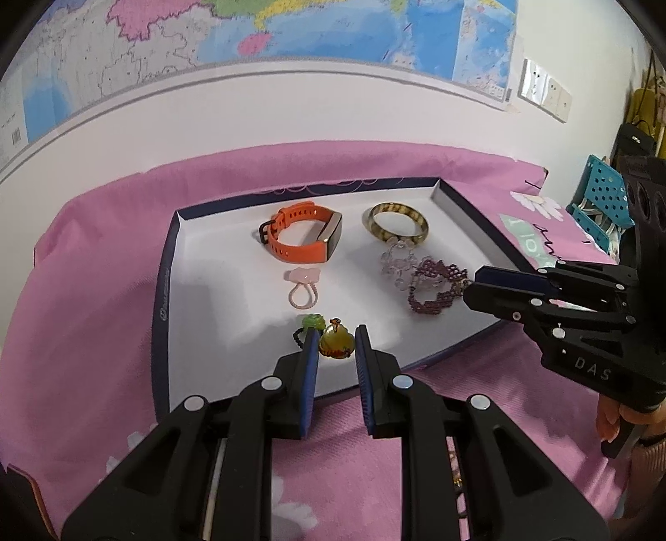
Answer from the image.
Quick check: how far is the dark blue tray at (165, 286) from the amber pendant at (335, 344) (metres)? 0.124
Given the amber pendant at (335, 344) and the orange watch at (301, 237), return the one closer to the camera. amber pendant
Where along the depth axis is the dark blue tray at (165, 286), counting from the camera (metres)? 0.151
